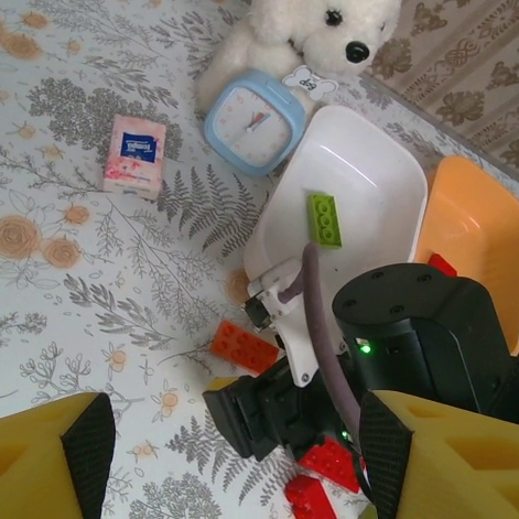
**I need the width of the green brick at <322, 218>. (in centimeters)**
about 3.6cm

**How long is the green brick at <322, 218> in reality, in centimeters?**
about 6.5cm

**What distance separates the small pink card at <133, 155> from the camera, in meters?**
about 0.402m

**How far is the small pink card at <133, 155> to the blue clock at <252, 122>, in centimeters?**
about 12.4cm

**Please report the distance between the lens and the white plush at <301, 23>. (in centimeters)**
about 36.8cm

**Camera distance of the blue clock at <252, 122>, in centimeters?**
about 43.4cm

